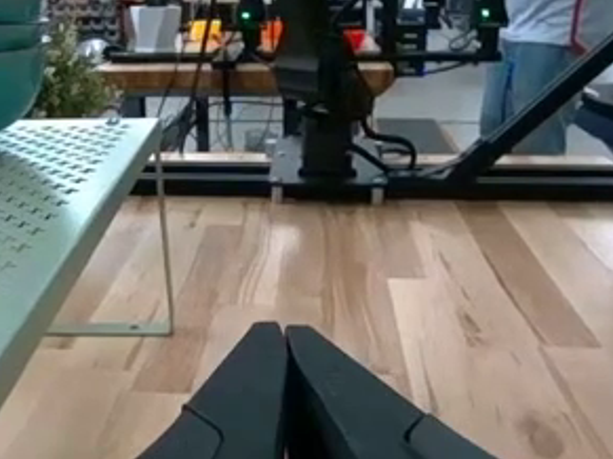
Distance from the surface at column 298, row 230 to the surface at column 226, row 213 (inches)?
3.5 inches.

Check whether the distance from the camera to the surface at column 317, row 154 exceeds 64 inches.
Nope.

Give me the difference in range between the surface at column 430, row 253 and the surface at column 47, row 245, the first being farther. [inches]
16.0 inches.

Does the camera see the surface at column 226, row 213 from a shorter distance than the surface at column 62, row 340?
Nope.

